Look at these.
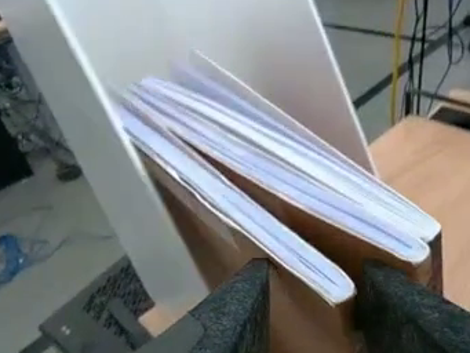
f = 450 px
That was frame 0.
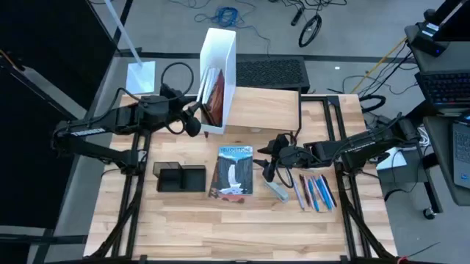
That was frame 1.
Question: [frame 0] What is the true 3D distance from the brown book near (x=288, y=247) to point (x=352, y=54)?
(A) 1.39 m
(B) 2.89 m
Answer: B

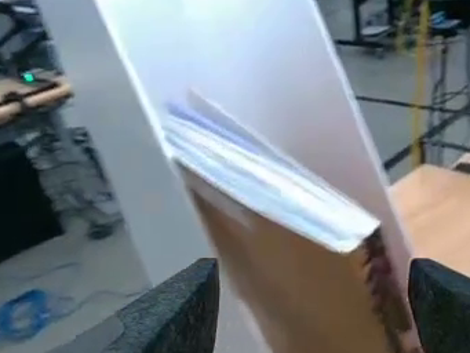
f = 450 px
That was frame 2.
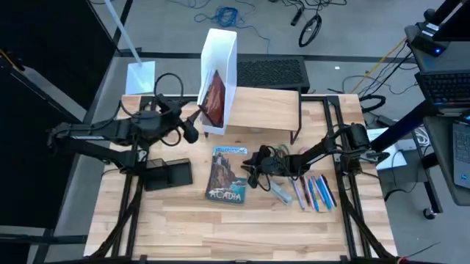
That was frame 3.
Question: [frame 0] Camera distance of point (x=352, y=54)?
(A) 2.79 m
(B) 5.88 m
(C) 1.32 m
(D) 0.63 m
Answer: A

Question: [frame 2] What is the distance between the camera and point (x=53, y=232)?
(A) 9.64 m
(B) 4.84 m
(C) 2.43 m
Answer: C

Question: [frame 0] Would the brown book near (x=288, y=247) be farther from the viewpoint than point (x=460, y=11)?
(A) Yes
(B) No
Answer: B

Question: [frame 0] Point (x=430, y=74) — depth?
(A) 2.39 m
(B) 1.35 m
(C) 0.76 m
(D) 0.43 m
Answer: A

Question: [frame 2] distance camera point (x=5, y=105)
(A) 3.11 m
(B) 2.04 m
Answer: B

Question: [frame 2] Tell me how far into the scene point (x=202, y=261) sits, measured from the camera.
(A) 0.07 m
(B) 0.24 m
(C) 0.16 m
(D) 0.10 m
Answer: D

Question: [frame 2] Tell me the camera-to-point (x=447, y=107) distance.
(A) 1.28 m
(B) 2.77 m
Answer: B

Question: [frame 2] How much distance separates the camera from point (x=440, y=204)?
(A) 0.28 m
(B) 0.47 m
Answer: B

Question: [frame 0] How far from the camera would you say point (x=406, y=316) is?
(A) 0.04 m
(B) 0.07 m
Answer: B

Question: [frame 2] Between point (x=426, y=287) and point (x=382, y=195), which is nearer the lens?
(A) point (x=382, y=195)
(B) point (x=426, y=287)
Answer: B

